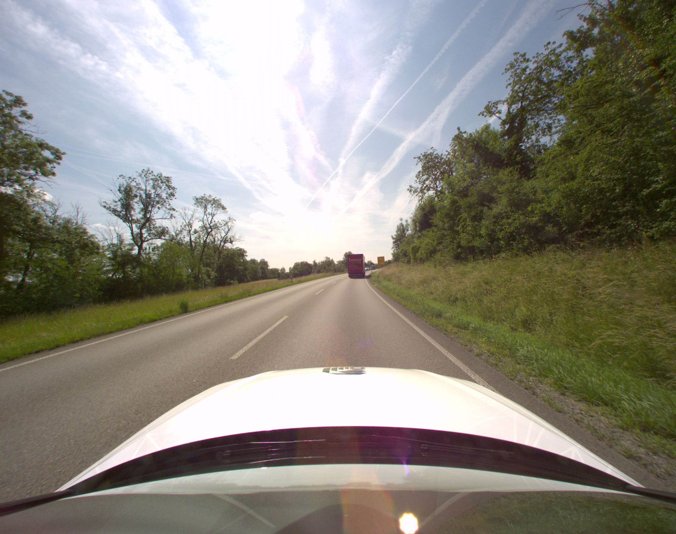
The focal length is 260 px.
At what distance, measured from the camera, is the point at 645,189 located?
6.08m

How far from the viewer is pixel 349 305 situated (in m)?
10.9

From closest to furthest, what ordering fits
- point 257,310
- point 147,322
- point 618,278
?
1. point 618,278
2. point 147,322
3. point 257,310

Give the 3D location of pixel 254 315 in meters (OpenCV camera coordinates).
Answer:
(-2.87, 1.66, 9.04)

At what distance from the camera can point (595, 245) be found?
25.4ft

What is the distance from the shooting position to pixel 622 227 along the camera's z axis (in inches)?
278

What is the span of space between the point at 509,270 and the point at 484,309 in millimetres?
2293

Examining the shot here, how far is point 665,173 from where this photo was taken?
565cm

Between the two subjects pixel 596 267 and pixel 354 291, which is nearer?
pixel 596 267

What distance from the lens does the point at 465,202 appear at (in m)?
16.2

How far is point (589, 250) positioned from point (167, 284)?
4616 cm

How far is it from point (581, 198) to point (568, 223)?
3.51 ft

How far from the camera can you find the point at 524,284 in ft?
24.5

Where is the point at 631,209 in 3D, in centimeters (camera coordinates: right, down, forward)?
(762, -147, 672)

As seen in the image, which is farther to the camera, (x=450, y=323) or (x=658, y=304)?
(x=450, y=323)

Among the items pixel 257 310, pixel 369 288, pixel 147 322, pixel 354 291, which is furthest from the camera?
pixel 369 288

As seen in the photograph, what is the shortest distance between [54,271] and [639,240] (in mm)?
38324

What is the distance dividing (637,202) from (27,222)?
33965 millimetres

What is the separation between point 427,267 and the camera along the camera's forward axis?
20429mm

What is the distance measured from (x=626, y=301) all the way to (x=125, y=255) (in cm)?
4437

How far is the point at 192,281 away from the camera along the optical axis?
172 ft

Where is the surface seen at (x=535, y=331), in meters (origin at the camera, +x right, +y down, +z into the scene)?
(4.43, 1.43, 5.81)

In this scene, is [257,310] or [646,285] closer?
[646,285]
